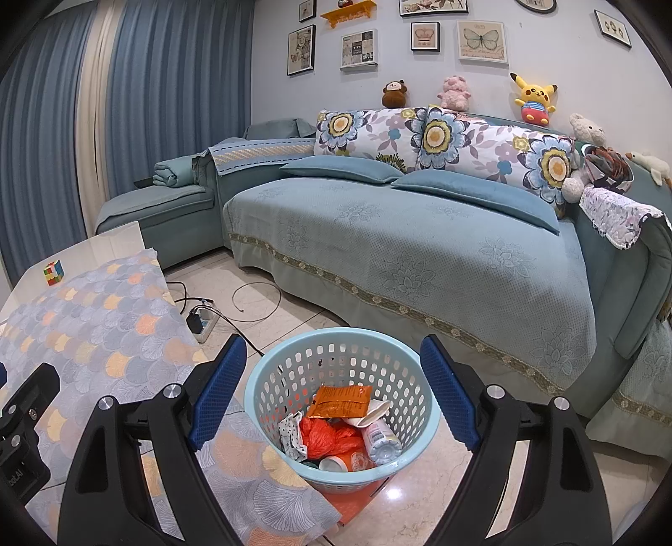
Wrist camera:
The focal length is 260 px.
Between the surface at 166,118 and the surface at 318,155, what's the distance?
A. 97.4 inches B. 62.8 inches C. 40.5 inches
B
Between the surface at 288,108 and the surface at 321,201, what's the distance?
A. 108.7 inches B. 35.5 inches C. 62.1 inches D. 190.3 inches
C
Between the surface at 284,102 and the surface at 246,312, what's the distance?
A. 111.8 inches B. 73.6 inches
B
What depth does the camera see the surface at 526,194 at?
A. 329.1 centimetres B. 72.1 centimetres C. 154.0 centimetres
B
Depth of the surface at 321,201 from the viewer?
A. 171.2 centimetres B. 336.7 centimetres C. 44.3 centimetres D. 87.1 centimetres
D
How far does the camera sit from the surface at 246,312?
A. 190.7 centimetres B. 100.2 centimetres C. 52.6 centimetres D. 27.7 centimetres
B
